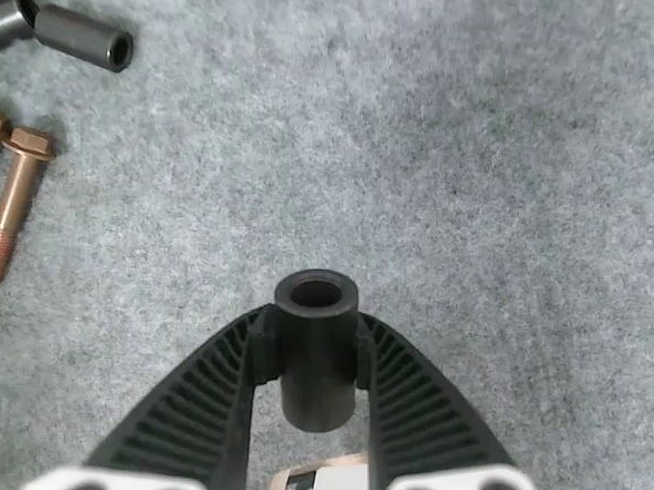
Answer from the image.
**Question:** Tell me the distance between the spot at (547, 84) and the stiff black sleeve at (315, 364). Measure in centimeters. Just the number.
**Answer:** 16.2

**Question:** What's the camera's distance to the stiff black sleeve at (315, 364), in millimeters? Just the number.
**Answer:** 122

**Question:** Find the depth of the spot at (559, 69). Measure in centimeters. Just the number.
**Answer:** 20.8

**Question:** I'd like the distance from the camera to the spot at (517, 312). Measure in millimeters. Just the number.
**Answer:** 219

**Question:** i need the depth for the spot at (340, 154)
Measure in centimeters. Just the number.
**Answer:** 21.9

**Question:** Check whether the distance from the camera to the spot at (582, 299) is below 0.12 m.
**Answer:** no

